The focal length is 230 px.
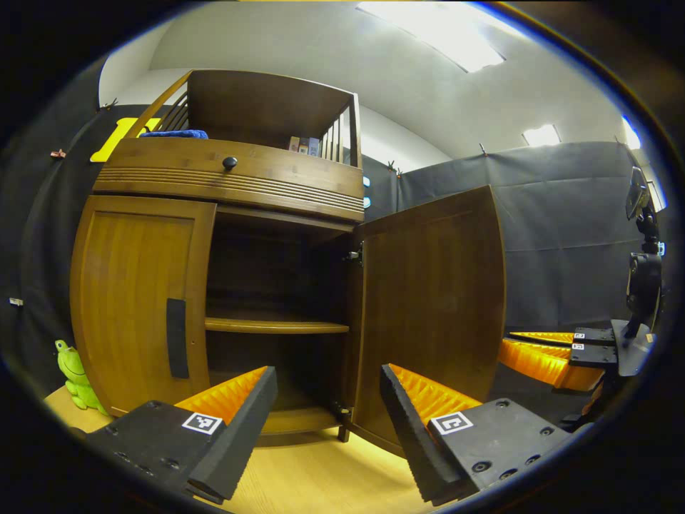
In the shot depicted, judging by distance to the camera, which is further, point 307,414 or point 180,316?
point 307,414

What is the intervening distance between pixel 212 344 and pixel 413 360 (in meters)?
0.65

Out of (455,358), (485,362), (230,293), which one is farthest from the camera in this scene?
(230,293)

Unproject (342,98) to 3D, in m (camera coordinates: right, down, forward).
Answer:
(0.012, -0.640, 0.628)

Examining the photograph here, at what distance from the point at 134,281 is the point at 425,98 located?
7.698 ft

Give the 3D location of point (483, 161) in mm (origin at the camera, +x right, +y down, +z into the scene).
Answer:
(817, -616, 1023)

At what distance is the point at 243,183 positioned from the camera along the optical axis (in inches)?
14.73

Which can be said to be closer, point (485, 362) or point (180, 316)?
point (485, 362)

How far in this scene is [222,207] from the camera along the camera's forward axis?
0.36m

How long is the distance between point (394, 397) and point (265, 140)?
99.9 cm

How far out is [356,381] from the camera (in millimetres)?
397

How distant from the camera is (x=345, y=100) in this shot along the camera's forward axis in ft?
2.10

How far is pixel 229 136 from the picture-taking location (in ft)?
2.39

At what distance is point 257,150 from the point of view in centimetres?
39.9

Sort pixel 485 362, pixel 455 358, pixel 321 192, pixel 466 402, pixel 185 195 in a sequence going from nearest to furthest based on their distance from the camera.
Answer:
pixel 466 402
pixel 485 362
pixel 455 358
pixel 185 195
pixel 321 192

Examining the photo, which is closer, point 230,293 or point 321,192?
point 321,192

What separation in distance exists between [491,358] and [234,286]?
2.280 ft

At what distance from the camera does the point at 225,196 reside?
35.6 centimetres

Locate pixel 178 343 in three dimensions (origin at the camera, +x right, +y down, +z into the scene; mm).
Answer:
(-243, 147, 254)

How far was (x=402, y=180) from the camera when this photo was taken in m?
1.48

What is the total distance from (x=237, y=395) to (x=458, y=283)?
0.869 feet

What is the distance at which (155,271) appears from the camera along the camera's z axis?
28.1 centimetres

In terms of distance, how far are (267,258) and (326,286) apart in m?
0.25
